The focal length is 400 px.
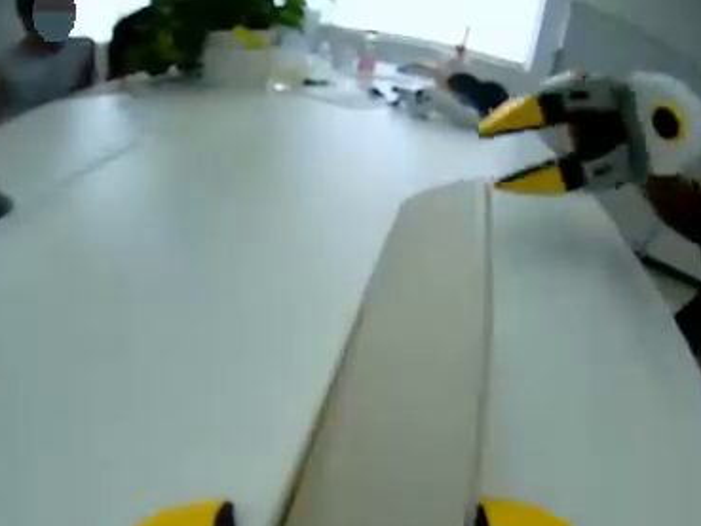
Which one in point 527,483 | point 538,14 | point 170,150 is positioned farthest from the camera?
point 538,14

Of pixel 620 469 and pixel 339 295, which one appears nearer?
pixel 620 469

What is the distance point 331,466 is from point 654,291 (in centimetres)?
33.4

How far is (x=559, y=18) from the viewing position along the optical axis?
169.5 cm

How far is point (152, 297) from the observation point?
0.192 meters

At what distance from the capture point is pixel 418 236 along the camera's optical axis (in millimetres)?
188

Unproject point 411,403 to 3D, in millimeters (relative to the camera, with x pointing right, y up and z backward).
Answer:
(17, -40, -107)

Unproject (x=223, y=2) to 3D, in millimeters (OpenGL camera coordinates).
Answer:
(-261, 563, -679)

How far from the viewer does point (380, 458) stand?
0.307 feet

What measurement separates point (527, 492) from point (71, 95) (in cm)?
125.8

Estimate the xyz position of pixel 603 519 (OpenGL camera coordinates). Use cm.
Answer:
(10.4, -9.8, -11.1)

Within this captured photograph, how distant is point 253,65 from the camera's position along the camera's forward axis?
72.7 centimetres

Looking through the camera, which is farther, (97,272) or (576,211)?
(576,211)

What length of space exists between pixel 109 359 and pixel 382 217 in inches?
8.30

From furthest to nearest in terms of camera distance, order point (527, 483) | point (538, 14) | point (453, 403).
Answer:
point (538, 14) > point (527, 483) > point (453, 403)

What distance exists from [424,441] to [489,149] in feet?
1.794

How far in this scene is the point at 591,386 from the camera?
0.175m

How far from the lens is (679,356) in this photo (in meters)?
0.208

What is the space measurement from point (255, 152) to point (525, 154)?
16.71 inches

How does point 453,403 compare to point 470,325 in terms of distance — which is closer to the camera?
point 453,403

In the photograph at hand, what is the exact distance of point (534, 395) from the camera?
0.545 feet

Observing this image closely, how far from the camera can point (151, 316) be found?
0.180m

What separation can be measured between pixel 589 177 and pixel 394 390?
0.221 metres
